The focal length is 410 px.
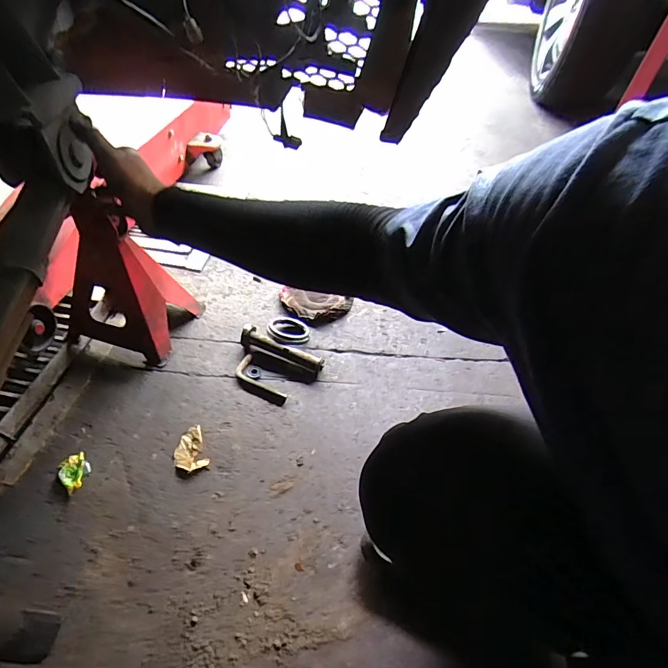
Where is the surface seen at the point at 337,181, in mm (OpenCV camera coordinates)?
(6, -578, 1642)

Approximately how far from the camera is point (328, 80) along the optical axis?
0.85 m

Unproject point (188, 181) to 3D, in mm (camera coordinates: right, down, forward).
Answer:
(-514, -529, 1456)

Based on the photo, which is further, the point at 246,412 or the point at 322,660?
the point at 246,412

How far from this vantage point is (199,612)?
0.57 metres

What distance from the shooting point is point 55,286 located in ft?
3.18

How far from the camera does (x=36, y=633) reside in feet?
0.88

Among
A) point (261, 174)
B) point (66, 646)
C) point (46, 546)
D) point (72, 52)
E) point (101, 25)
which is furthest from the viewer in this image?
point (261, 174)

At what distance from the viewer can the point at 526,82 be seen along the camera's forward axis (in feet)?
7.95

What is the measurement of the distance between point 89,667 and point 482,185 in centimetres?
74.4

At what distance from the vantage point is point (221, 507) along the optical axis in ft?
2.24

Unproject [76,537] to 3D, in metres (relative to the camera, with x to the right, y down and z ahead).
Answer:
(-0.426, 0.337, 0.629)

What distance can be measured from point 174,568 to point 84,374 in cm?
46.0

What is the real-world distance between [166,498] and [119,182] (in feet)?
1.69

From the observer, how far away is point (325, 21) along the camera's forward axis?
2.428 ft

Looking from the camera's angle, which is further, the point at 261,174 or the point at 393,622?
the point at 261,174

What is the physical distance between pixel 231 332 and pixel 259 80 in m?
0.52

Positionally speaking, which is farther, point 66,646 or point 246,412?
point 246,412

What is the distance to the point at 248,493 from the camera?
0.70m

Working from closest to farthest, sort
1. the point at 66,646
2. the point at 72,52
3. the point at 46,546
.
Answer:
1. the point at 66,646
2. the point at 46,546
3. the point at 72,52

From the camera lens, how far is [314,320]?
1025 millimetres

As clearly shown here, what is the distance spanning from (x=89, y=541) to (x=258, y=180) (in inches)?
52.26

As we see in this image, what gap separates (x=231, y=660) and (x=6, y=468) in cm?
52.3
